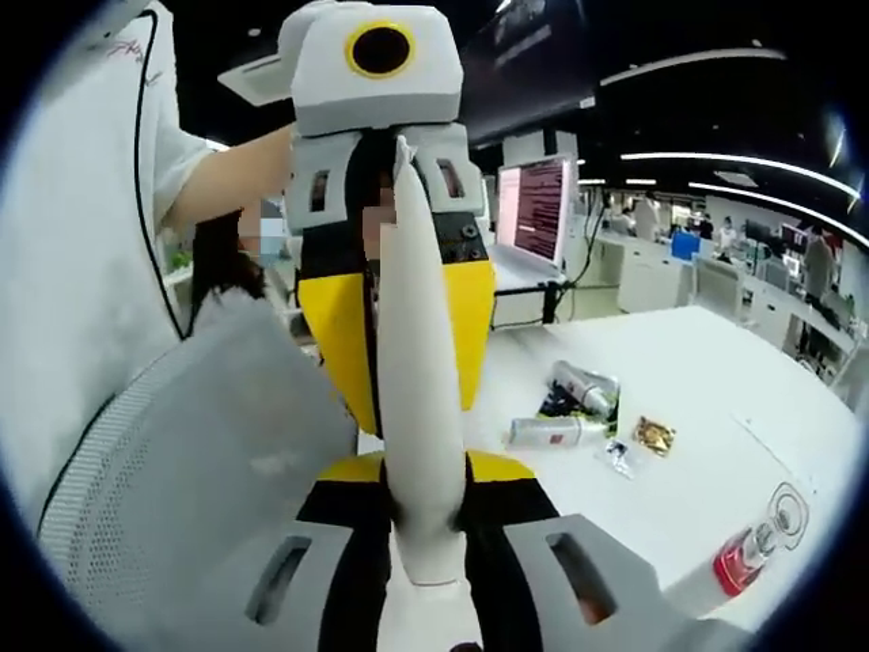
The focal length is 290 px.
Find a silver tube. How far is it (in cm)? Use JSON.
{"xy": [550, 432], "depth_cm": 30.0}
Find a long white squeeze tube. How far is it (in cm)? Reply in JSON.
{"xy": [414, 408], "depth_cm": 7.3}
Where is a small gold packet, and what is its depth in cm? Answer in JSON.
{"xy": [656, 436], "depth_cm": 27.6}
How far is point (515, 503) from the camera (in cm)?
6.8
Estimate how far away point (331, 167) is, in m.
0.10
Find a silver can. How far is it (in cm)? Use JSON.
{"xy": [587, 387], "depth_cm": 35.6}
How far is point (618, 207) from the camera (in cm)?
433.9
